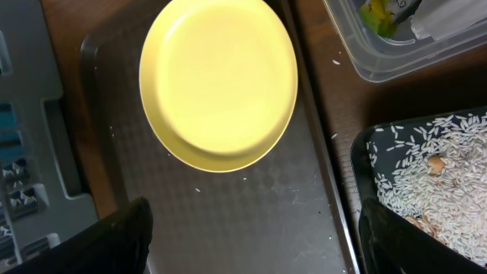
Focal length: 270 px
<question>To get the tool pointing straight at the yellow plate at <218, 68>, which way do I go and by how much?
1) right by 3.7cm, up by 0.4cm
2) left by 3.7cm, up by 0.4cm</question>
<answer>2) left by 3.7cm, up by 0.4cm</answer>
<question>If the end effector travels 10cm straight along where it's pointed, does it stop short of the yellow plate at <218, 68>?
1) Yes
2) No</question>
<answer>1) Yes</answer>
